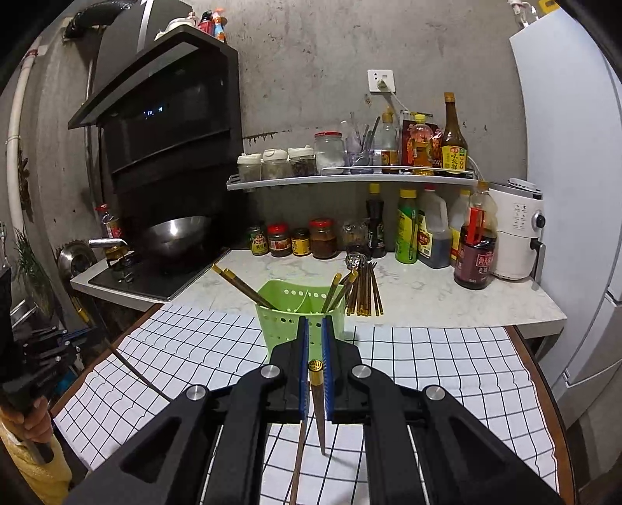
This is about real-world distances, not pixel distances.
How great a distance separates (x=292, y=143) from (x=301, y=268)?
44.3 centimetres

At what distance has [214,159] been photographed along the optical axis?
2.624ft

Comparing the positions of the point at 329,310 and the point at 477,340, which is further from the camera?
the point at 477,340

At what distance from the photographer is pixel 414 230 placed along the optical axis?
711mm

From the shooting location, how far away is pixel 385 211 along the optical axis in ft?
2.536

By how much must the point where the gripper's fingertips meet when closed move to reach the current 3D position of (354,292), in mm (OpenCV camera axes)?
(104, 34, 485)

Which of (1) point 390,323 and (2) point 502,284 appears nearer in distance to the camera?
(1) point 390,323

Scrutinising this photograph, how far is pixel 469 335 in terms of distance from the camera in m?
0.420

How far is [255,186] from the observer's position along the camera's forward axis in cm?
72.2

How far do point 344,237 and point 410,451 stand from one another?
0.784 metres

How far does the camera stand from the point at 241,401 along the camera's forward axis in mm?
62

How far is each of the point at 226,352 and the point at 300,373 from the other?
425mm

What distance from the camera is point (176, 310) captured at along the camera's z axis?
1.924 ft

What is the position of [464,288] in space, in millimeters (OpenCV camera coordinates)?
(429, 67, 585)

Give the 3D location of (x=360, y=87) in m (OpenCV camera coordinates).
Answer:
(0.153, -0.592, 0.628)

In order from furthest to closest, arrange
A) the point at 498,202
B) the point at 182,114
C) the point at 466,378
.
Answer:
the point at 182,114 → the point at 498,202 → the point at 466,378

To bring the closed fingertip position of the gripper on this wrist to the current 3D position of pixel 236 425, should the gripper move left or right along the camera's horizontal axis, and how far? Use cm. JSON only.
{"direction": "left", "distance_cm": 2.2}

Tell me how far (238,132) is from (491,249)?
0.917 m

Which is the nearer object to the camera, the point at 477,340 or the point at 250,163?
the point at 477,340

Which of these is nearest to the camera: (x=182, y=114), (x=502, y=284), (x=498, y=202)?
(x=498, y=202)

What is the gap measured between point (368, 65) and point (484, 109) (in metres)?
0.432

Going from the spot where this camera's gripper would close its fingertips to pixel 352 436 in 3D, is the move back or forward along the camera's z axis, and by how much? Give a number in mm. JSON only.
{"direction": "forward", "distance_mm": 143}

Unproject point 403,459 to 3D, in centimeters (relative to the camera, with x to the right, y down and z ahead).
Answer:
(2.1, 4.7, 4.0)

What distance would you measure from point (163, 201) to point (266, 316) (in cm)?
94.1

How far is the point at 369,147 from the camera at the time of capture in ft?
2.109

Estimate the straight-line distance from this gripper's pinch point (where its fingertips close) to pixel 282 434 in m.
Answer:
0.261

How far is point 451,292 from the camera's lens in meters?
0.576
